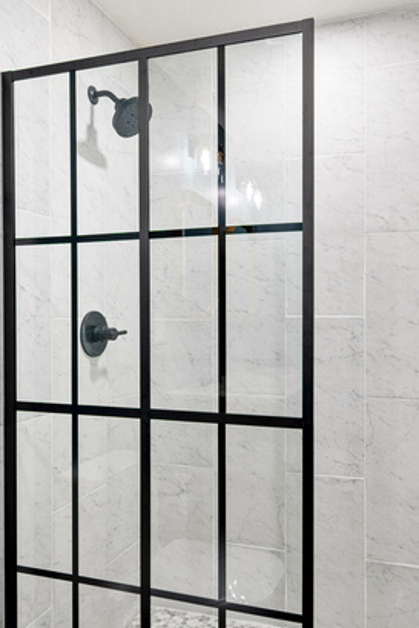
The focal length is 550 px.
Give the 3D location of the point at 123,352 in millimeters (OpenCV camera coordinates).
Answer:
(-221, 105, 1456)

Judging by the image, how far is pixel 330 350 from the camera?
208cm

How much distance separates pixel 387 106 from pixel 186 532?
1644mm

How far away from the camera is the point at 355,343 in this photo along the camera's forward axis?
2.04 metres

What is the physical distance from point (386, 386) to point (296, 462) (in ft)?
2.84

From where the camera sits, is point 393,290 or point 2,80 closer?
point 2,80

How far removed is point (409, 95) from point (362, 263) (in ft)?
2.04

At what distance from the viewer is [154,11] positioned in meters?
2.12

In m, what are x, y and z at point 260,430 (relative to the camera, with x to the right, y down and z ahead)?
(0.12, 0.28, 1.28)

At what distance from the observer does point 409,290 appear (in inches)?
77.7

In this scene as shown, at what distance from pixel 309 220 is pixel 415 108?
3.45ft

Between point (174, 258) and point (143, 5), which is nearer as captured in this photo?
point (174, 258)

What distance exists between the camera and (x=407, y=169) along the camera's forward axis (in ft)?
6.54

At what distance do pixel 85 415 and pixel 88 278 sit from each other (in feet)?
1.21

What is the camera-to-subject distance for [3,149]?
1.61 meters

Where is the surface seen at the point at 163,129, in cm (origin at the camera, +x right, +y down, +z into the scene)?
(-11, -46, 142)

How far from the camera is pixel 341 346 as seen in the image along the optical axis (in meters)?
2.06

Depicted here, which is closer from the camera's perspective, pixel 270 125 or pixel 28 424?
pixel 270 125

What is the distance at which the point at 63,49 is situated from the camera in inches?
73.9

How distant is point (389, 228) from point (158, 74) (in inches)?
40.3

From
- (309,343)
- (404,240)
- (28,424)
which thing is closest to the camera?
(309,343)

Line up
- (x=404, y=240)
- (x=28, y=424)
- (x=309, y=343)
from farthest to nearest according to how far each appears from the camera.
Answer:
(x=404, y=240) > (x=28, y=424) > (x=309, y=343)

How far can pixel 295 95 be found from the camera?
1287 millimetres
